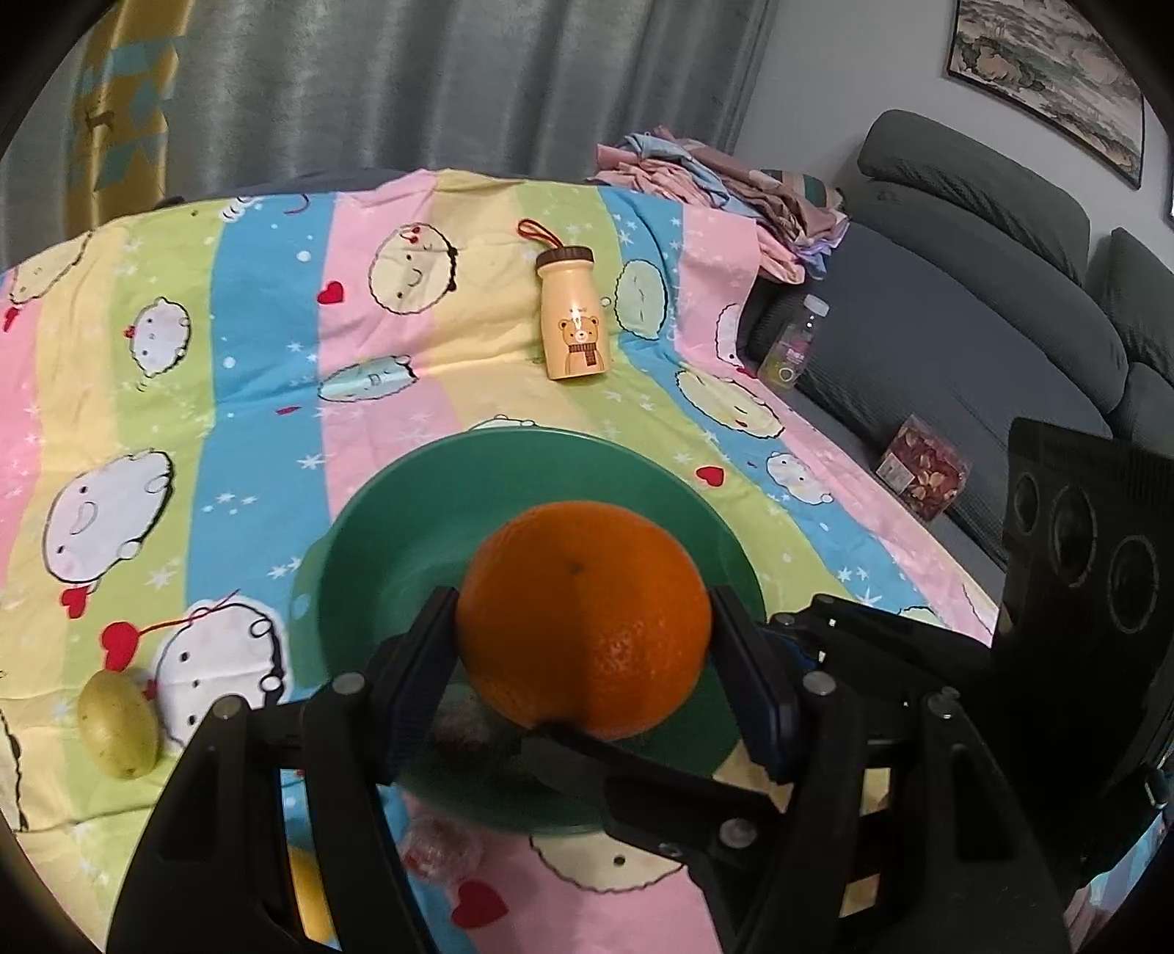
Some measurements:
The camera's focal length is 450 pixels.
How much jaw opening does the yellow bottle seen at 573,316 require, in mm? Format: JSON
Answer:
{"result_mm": 66}
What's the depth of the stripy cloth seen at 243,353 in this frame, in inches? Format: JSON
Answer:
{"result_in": 12.9}
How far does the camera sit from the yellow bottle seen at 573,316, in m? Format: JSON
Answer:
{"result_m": 0.434}
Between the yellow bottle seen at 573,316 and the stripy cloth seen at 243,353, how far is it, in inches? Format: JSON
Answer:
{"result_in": 13.4}
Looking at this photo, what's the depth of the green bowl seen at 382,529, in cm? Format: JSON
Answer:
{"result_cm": 21.4}
